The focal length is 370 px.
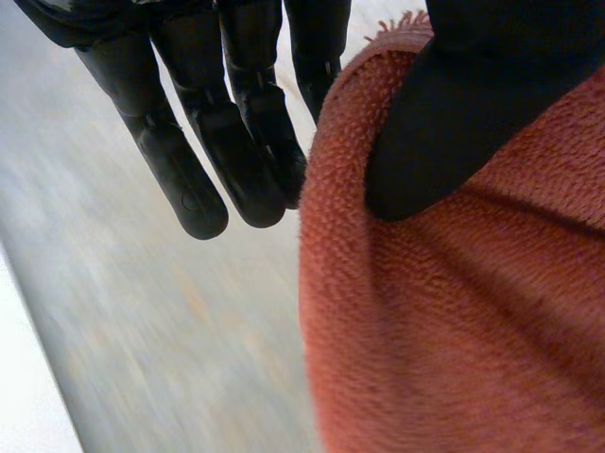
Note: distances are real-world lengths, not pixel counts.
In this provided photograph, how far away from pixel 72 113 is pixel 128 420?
55.0 cm

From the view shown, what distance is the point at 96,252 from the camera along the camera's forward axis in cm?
59.0

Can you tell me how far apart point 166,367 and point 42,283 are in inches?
10.00

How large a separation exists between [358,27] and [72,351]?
74.1 cm

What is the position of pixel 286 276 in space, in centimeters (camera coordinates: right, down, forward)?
(-2.4, 6.8, 54.6)

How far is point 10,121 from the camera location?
699mm

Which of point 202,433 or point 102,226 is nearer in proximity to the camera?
point 202,433

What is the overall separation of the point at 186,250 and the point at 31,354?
0.866 ft

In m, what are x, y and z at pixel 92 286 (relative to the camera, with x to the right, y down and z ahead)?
(-0.327, 0.088, 0.571)

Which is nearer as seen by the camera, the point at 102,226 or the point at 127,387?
the point at 127,387

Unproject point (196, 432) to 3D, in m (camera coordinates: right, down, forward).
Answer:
(-0.141, 0.268, 0.486)

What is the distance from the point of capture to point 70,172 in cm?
64.7

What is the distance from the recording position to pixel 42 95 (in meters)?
0.711

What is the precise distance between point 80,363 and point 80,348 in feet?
0.070

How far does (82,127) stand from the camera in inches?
26.62

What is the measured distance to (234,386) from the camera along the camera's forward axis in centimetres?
50.0

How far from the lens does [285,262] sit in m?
0.553

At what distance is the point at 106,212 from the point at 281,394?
1.329 feet

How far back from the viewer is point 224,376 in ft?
1.662

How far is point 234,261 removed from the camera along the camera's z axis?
22.12 inches
